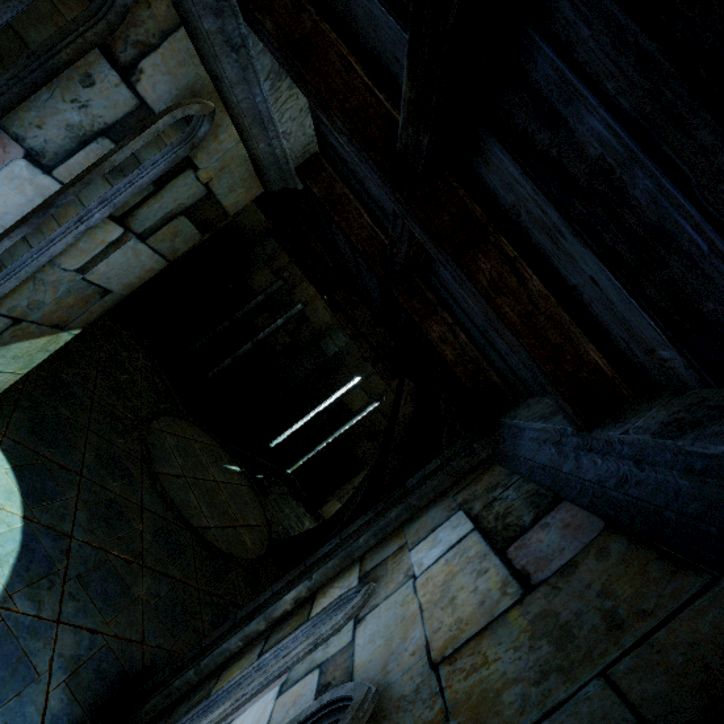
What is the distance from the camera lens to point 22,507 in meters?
4.07

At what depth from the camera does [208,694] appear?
2894 mm

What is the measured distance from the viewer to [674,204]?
1.22 m

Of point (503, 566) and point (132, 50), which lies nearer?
point (503, 566)

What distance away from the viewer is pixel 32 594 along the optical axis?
140 inches

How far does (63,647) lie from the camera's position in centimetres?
349

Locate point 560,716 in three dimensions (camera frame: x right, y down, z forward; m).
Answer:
(0.49, 0.89, 1.03)

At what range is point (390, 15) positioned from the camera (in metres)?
1.76

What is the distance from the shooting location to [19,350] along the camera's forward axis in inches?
148

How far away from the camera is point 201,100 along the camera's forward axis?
287cm

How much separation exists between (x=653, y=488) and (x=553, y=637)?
0.65m

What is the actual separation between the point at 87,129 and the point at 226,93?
37.4 inches

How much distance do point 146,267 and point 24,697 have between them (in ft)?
11.6

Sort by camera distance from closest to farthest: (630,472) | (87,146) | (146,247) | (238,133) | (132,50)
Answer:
(630,472) → (132,50) → (87,146) → (238,133) → (146,247)

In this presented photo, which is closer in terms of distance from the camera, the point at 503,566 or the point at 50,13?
the point at 503,566

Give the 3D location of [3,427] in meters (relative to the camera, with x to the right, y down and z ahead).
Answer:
(-3.92, 0.73, 4.53)

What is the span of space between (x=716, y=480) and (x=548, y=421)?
4.31 ft

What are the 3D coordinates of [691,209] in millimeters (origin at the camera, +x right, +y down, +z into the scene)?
(909, -418, 1183)

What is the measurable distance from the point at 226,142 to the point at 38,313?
2127mm

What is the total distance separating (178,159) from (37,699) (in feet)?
13.7

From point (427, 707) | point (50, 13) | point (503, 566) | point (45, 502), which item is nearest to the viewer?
point (427, 707)

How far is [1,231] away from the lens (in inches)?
106

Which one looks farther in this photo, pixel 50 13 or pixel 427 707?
pixel 50 13
